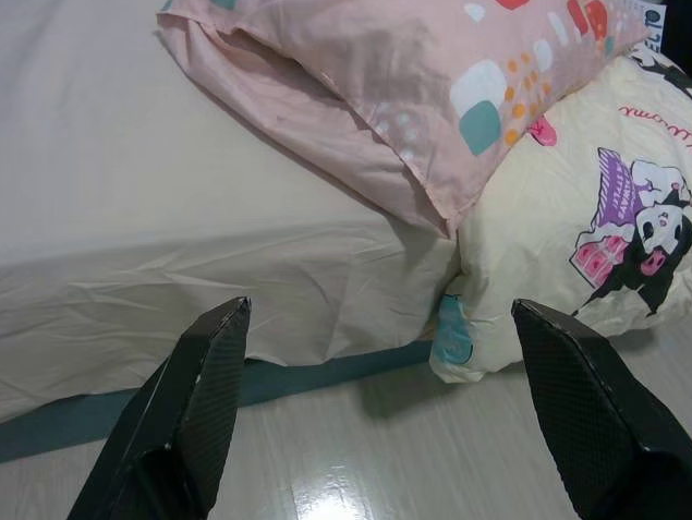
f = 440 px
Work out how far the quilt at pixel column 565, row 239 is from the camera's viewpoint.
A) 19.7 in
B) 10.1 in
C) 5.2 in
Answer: A)
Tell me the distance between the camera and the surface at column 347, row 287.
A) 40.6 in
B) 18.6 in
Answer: B)
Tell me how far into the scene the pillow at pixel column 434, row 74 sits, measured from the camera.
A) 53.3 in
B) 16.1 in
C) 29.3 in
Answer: B)
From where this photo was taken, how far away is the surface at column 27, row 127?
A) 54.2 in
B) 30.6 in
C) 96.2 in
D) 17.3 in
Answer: D)
